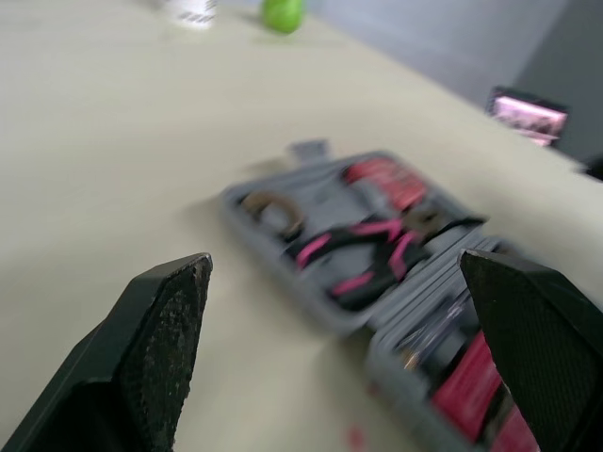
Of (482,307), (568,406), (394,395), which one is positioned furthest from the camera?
(394,395)

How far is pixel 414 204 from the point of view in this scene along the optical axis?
29.8 cm

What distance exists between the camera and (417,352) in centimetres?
18.2

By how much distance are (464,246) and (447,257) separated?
28mm

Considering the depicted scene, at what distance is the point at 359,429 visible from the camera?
0.177 meters

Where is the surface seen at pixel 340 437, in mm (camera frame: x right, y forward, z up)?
(17, 169, -97)

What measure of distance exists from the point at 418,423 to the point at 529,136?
3.453 feet

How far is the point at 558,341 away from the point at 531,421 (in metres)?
0.020

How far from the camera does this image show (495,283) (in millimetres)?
87

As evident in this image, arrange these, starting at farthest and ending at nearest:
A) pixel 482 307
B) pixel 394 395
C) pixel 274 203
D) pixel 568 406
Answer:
pixel 274 203 → pixel 394 395 → pixel 482 307 → pixel 568 406

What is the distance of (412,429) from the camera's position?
0.164m

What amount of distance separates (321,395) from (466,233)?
0.555ft

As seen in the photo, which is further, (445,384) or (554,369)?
(445,384)

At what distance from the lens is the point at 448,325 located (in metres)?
0.207

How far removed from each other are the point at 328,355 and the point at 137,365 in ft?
0.528

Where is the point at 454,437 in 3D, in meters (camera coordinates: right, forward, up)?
(0.062, 0.151, -0.087)

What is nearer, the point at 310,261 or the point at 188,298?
the point at 188,298

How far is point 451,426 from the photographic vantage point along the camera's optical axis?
15.4 cm

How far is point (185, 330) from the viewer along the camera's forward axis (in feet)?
0.266

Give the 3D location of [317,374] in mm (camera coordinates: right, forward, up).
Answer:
(8, 193, -77)

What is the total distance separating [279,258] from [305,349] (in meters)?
0.052

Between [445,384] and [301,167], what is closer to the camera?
[445,384]

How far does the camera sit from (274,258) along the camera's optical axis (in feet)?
0.661
